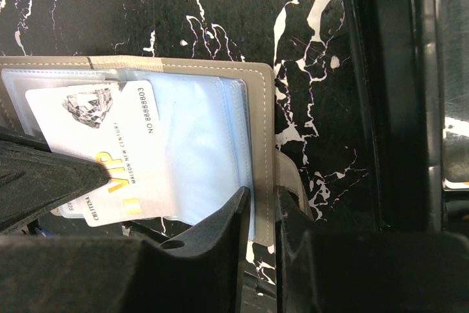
Operator: gripper has to go left to reach the pale credit card seen at (97, 119)?
Robot: yes
Operator: In the direction the gripper is pointing, how far off is the pale credit card seen at (97, 119)? Use centimetres.
Robot: approx. 2.6 centimeters
